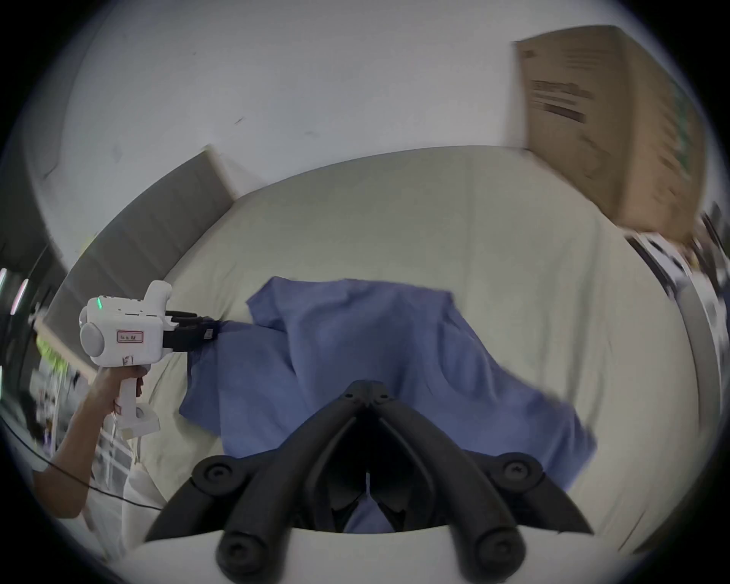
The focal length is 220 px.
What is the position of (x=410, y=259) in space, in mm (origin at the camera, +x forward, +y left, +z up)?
(324, -70, 50)

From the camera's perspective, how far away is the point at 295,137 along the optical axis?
798 millimetres

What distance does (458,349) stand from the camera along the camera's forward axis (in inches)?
8.10

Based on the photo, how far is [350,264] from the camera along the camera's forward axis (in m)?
0.35

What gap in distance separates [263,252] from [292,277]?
16.6 cm

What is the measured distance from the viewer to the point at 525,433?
13.2 cm

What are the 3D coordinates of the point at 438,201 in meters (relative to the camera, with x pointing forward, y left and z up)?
(0.420, -0.158, 0.194)

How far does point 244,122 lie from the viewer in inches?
28.73

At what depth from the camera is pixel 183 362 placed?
31.2cm

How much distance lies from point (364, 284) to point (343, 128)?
0.83 m

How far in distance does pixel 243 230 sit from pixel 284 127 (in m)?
0.56

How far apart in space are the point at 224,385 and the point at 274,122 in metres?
1.06

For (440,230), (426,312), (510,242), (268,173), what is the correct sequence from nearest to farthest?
(426,312)
(510,242)
(440,230)
(268,173)

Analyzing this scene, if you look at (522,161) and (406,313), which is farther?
(522,161)

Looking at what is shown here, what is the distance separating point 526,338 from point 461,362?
0.284 ft

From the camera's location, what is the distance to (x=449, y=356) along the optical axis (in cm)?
20.5

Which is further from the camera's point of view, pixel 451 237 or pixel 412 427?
pixel 451 237

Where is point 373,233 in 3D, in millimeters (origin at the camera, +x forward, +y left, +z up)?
(397, -16, 111)

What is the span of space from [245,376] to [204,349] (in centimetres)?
13.2

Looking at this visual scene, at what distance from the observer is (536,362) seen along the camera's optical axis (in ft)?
0.57

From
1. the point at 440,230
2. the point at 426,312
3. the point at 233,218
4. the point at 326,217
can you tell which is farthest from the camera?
the point at 233,218

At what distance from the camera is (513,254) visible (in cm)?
27.5

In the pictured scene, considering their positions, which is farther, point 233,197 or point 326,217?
point 233,197
